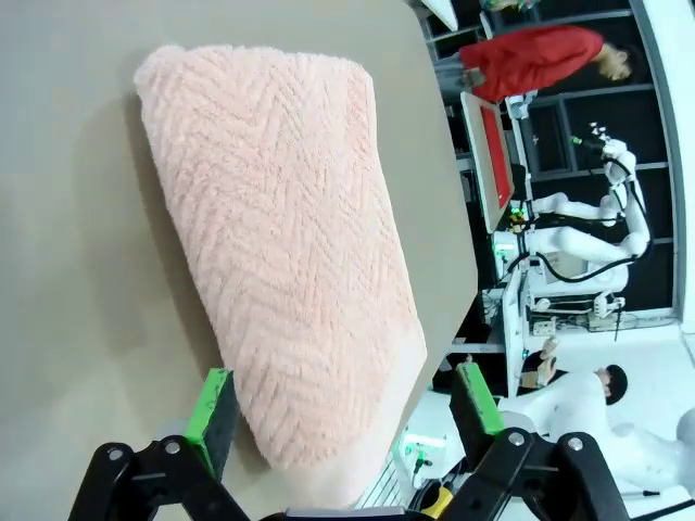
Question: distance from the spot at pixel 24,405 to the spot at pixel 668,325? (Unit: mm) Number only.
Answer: 5186

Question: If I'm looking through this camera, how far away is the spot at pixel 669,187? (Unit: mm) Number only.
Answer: 3300

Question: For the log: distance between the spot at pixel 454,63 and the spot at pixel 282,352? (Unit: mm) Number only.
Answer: 2021

